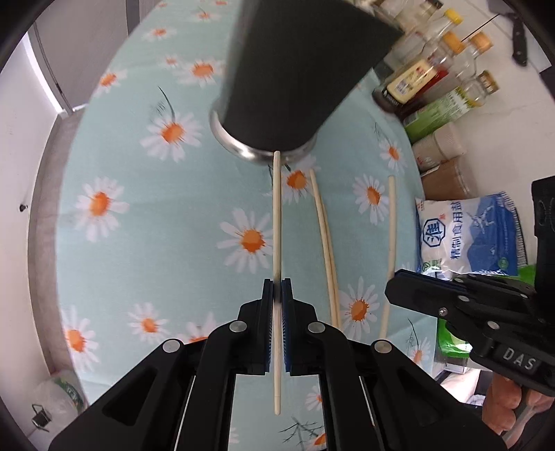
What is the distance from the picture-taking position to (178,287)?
156 mm

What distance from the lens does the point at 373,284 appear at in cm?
21.5

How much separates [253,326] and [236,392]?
5.09 inches

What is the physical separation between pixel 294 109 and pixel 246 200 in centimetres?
8.8

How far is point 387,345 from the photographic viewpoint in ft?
0.207

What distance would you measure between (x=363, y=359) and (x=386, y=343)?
0.010 metres

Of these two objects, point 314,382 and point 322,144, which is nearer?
point 314,382

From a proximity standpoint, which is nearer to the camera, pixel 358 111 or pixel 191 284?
pixel 191 284

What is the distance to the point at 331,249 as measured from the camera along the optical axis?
0.668 ft

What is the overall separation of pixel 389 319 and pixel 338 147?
0.214 m

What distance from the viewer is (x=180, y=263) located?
0.524 feet

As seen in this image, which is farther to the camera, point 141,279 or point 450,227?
point 450,227

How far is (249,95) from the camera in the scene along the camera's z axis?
0.427 ft

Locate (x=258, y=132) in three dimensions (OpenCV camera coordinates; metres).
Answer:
(-0.018, -0.084, 0.167)

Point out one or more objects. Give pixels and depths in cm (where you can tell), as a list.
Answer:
- pale chopstick (276, 215)
- daisy tablecloth (139, 226): 15.3 cm
- single chopstick (391, 243)

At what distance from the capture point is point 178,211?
0.166m

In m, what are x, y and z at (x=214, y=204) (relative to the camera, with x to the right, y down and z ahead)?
(-0.056, -0.024, 0.178)

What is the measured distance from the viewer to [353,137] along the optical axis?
0.814 ft
